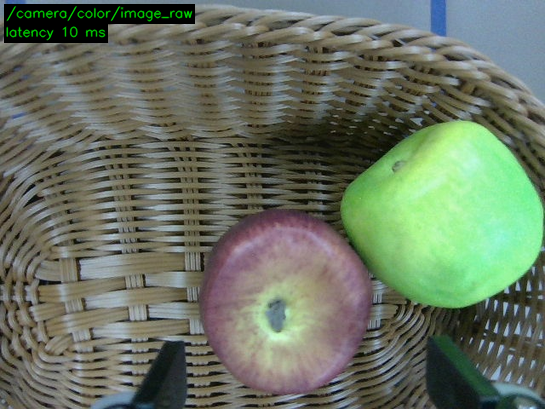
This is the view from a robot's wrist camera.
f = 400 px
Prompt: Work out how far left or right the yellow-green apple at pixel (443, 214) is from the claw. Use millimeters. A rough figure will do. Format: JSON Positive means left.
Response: {"left_mm": -57}

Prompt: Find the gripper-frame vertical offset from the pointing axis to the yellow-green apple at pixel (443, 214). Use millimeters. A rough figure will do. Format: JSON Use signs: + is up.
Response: {"up_mm": 53}

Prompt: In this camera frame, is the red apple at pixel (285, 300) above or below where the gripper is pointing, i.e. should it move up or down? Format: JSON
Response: {"answer": "up"}

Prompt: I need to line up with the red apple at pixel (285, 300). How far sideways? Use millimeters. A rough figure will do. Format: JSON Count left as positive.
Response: {"left_mm": 7}

